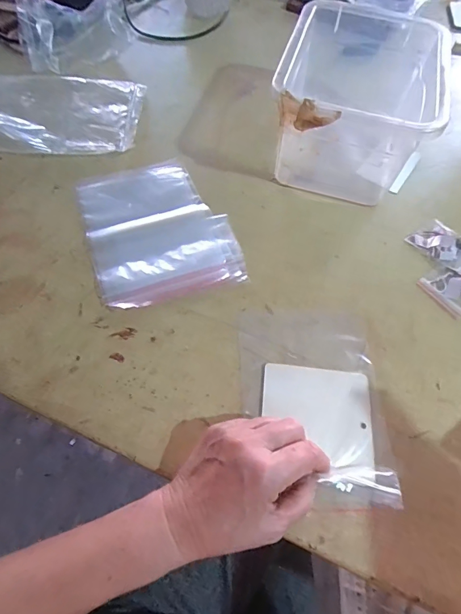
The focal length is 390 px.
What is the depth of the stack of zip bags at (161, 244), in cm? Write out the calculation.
Opposite edges: (89, 250), (226, 215)
Actual span ≈ 16.2 cm
Span in pixels = √((226 - 89)² + (250 - 215)²) = 141 px
Distance = focal length · actual span / span in pixels = 390 · 16.2 / 141 = 44.8 cm
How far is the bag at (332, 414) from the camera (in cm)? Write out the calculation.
Opposite edges: (288, 312), (336, 509)
Actual span ≈ 18.7 cm
Span in pixels = √((336 - 288)² + (509 - 312)²) = 203 px
Distance = focal length · actual span / span in pixels = 390 · 18.7 / 203 = 35.9 cm
